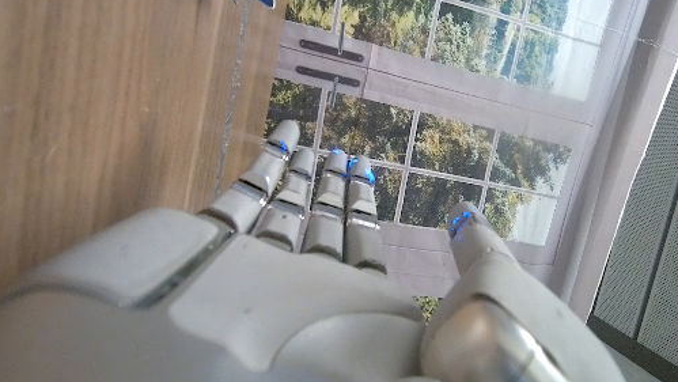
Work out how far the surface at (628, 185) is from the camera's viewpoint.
approx. 642 millimeters
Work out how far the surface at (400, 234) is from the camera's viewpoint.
approx. 650 millimeters
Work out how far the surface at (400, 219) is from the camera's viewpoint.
approx. 644 millimeters
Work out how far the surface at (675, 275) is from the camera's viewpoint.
approx. 1003 millimeters
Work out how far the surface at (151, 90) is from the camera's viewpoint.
approx. 181 millimeters
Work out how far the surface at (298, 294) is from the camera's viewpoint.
approx. 69 millimeters
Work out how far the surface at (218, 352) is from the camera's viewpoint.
approx. 56 millimeters
